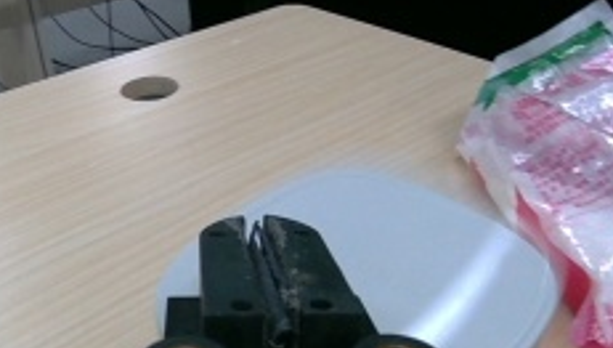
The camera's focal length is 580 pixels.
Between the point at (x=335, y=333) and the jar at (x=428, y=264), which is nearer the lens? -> point at (x=335, y=333)
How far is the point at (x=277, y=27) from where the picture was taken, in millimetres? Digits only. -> 623
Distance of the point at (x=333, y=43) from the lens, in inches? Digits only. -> 23.1
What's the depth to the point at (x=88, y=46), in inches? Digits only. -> 69.5
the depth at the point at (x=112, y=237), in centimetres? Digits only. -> 31.5
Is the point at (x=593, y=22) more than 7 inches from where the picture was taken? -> Yes.
